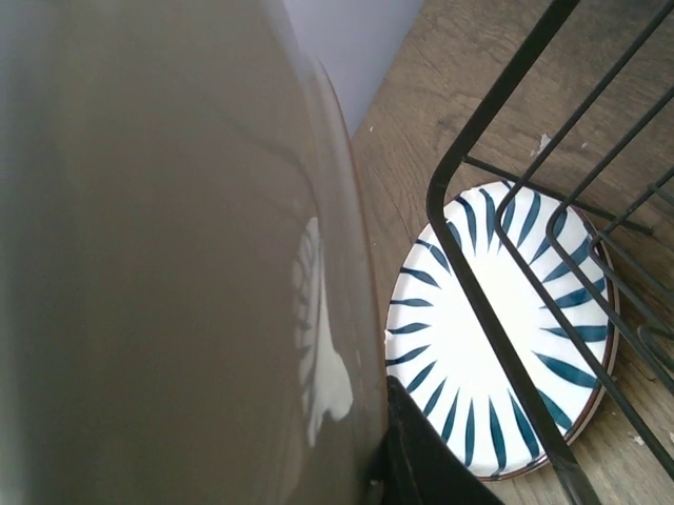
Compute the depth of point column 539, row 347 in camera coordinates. 24 cm or so.
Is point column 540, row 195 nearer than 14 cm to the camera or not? no
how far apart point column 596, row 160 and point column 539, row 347 It's about 12 cm.
